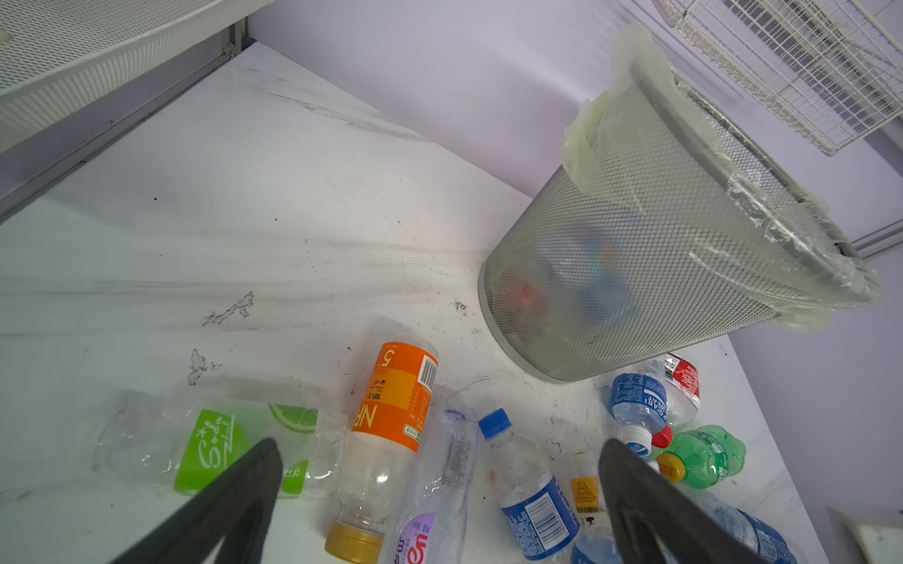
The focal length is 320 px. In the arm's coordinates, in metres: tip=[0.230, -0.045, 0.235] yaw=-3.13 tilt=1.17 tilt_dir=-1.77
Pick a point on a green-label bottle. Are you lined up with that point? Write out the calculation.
Green-label bottle: pixel (210, 449)
Going straight down, the gripper lands at: (318, 507)
Offset right in the image ≈ -0.080 m
Offset up in the image ≈ 0.023 m
Image right, in the arm's axes = (cos(yaw), sin(yaw)) = (cos(-3.13), sin(-3.13)) = (-1.000, -0.012)
Image up, in the arm's axes = (-sin(yaw), cos(yaw)) = (0.012, -1.000)
Move = offset right × image right + offset up × image up = -0.080 × (-1.000, -0.012) + 0.023 × (0.012, -1.000) = (0.080, -0.022) m
Target = tip + move = (0.230, -0.045) + (0.080, -0.022) = (0.310, -0.067) m
Length of the move = √(0.080² + (-0.022)²) = 0.083 m
Lined up (within 0.02 m)? 0.083 ≥ 0.02, so no
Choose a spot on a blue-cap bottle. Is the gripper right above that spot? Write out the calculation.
Blue-cap bottle: pixel (528, 492)
Going straight down, the gripper lands at: (318, 507)
Offset right in the image ≈ 0.170 m
Offset up in the image ≈ 0.012 m
Image right, in the arm's axes = (cos(yaw), sin(yaw)) = (cos(-3.13), sin(-3.13)) = (-1.000, -0.012)
Image up, in the arm's axes = (-sin(yaw), cos(yaw)) = (0.012, -1.000)
Move = offset right × image right + offset up × image up = 0.170 × (-1.000, -0.012) + 0.012 × (0.012, -1.000) = (-0.170, -0.014) m
Target = tip + move = (0.230, -0.045) + (-0.170, -0.014) = (0.060, -0.059) m
Length of the move = √((-0.170)² + (-0.014)²) = 0.171 m
Lined up (within 0.02 m)? 0.171 ≥ 0.02, so no
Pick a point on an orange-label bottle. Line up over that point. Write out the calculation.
Orange-label bottle: pixel (399, 396)
Going straight down, the gripper lands at: (318, 507)
Offset right in the image ≈ 0.038 m
Offset up in the image ≈ 0.070 m
Image right, in the arm's axes = (cos(yaw), sin(yaw)) = (cos(-3.13), sin(-3.13)) = (-1.000, -0.012)
Image up, in the arm's axes = (-sin(yaw), cos(yaw)) = (0.012, -1.000)
Move = offset right × image right + offset up × image up = 0.038 × (-1.000, -0.012) + 0.070 × (0.012, -1.000) = (-0.037, -0.070) m
Target = tip + move = (0.230, -0.045) + (-0.037, -0.070) = (0.193, -0.115) m
Length of the move = √((-0.037)² + (-0.070)²) = 0.079 m
Lined up before moving (within 0.02 m)? 0.079 ≥ 0.02, so no
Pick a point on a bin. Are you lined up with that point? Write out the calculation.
Bin: pixel (635, 253)
Going straight down, the gripper lands at: (318, 507)
Offset right in the image ≈ 0.181 m
Offset up in the image ≈ 0.156 m
Image right, in the arm's axes = (cos(yaw), sin(yaw)) = (cos(-3.13), sin(-3.13)) = (-1.000, -0.012)
Image up, in the arm's axes = (-sin(yaw), cos(yaw)) = (0.012, -1.000)
Move = offset right × image right + offset up × image up = 0.181 × (-1.000, -0.012) + 0.156 × (0.012, -1.000) = (-0.179, -0.158) m
Target = tip + move = (0.230, -0.045) + (-0.179, -0.158) = (0.051, -0.203) m
Length of the move = √((-0.179)² + (-0.158)²) = 0.239 m
Lined up (within 0.02 m)? 0.239 ≥ 0.02, so no
